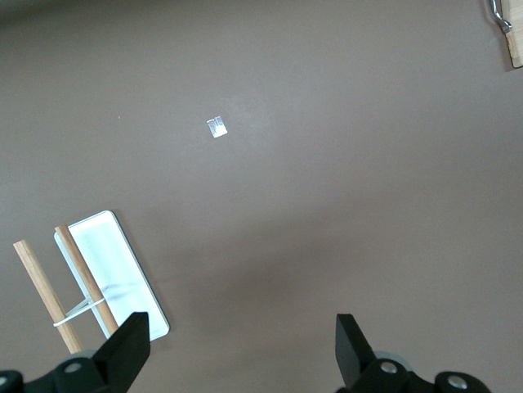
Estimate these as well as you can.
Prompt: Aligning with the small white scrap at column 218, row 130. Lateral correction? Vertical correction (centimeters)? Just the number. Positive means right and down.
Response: [-6.6, -14.5]

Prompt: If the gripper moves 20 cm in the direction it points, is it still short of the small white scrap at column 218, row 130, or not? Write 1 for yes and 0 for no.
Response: 1

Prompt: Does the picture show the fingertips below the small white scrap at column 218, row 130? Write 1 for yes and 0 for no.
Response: 1

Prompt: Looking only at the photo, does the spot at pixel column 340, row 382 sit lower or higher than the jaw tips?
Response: lower

